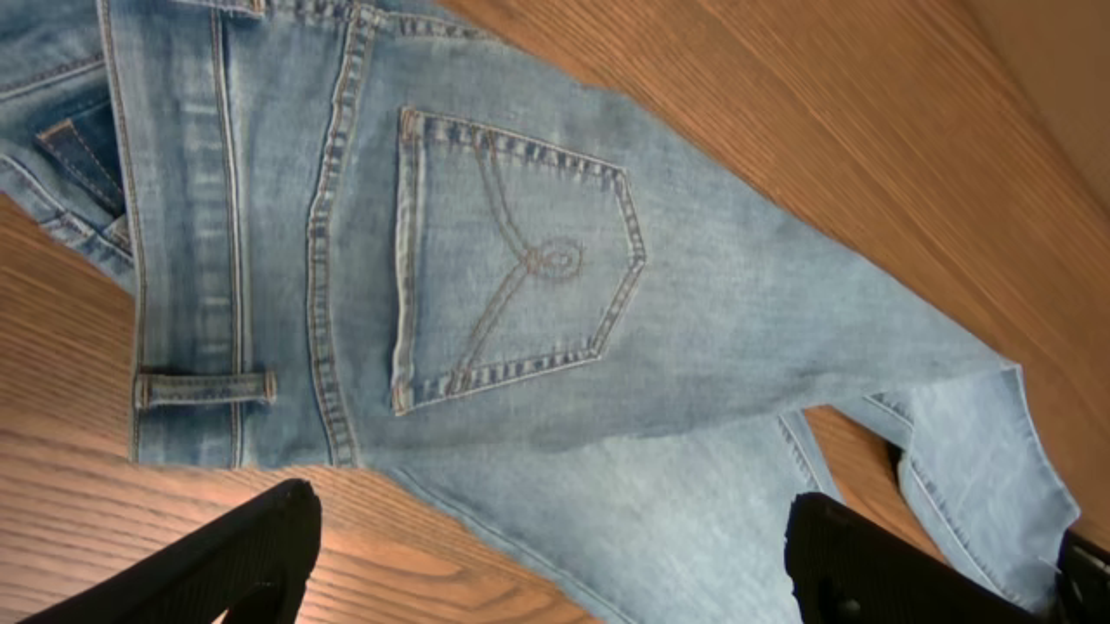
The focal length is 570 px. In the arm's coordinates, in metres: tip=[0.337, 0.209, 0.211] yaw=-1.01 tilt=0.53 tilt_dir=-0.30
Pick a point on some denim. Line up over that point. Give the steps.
Denim: at (479, 300)
Going straight down, the gripper lands at: (384, 328)
Gap right in the picture: about 0.051 m
Gap up in the picture: about 0.014 m
Picture right, in the arm's axes = (cos(yaw), sin(yaw)) = (cos(-1.01), sin(-1.01)) = (0.532, -0.847)
Picture up, in the arm's axes = (-sin(yaw), cos(yaw)) = (0.847, 0.532)
Move = gap right * picture right + gap up * picture up = 0.051 * (0.532, -0.847) + 0.014 * (0.847, 0.532) = (0.039, -0.036) m
New position = tip + move = (0.337, 0.209) + (0.039, -0.036) = (0.376, 0.173) m
Distance to move = sqrt(0.039^2 + (-0.036)^2) = 0.053 m
Already lined up (within 0.02 m)? 0.053 >= 0.02, so no
